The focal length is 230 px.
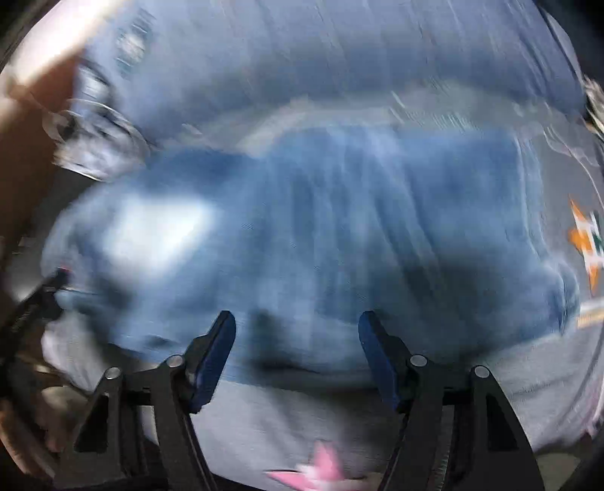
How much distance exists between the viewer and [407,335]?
0.379ft

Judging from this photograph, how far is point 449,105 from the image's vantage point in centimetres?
22.1

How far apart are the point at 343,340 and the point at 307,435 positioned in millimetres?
71

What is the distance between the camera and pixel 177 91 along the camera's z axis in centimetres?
32.3

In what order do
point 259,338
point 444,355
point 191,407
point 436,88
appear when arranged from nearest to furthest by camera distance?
point 191,407, point 444,355, point 259,338, point 436,88

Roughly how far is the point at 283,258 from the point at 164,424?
12.4 centimetres

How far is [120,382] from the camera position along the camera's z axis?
5.7 cm

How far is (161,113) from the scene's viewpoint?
0.354 metres

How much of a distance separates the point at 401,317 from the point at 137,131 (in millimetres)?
596

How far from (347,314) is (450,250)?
7.7cm

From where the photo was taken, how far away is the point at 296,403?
0.128 metres

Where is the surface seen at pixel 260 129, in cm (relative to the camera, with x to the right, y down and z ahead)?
(-6.1, -18.9, 31.5)

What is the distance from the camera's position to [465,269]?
0.383ft

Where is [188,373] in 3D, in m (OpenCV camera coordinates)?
(-0.041, 0.044, 0.070)

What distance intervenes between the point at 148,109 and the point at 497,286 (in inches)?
23.81

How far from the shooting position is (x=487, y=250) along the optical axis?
11.5cm

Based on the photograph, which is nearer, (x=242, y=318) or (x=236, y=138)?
(x=242, y=318)

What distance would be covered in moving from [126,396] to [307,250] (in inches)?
5.25

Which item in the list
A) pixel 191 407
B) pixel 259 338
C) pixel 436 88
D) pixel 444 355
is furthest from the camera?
pixel 436 88

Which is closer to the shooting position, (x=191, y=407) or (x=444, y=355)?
(x=191, y=407)

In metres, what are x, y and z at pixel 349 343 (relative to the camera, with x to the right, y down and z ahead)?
(0.029, 0.052, 0.126)

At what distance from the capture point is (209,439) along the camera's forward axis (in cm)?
13.0
